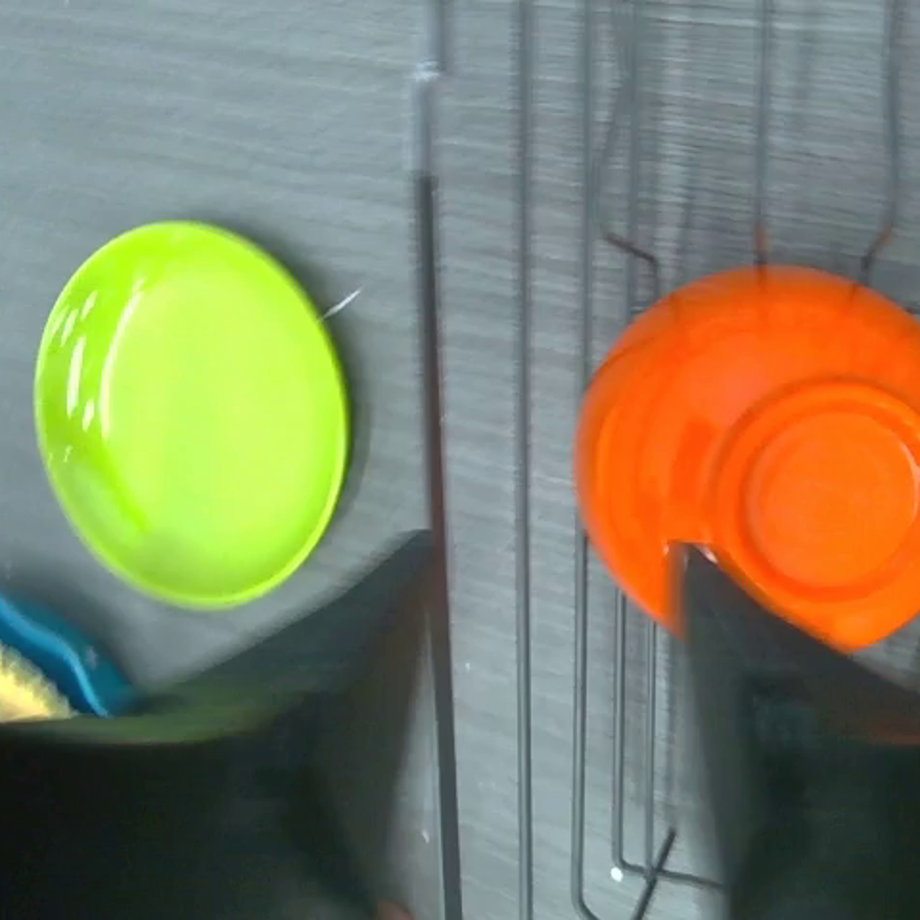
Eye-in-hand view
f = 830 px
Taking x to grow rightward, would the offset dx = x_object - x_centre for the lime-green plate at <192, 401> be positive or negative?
negative

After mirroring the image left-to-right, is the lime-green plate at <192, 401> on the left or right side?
right

